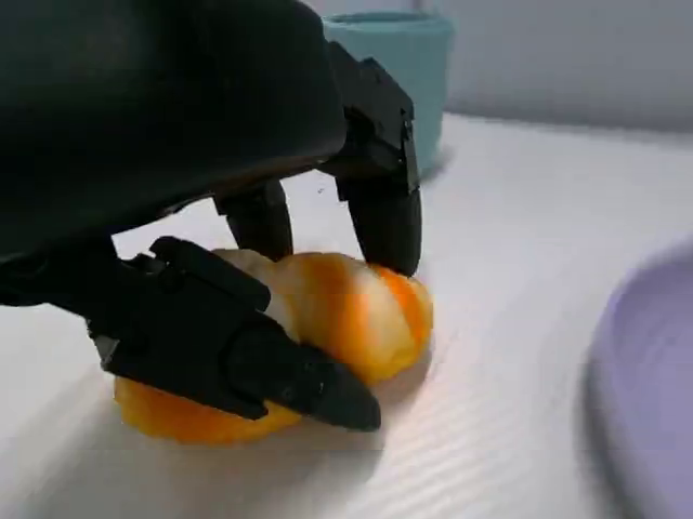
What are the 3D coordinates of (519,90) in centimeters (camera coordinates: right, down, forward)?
(14.5, -15.0, 36.9)

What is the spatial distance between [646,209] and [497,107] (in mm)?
183

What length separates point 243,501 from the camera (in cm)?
12.7

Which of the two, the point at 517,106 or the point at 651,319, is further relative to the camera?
the point at 517,106

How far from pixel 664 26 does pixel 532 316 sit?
0.267 meters

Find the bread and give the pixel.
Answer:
(326, 324)

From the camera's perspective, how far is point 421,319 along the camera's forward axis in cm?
14.4

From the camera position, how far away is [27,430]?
0.152 metres

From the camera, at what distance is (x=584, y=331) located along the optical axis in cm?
17.1

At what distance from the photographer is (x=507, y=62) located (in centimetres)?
36.2

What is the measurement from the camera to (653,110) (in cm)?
33.0

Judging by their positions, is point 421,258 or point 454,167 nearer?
point 421,258

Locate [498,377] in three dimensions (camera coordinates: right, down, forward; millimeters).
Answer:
(54, 43, 156)

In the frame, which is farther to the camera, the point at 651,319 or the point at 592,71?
the point at 592,71

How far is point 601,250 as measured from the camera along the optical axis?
214mm

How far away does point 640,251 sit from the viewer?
21.1 centimetres

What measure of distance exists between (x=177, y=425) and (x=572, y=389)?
13.0 centimetres

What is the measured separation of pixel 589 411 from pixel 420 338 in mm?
62
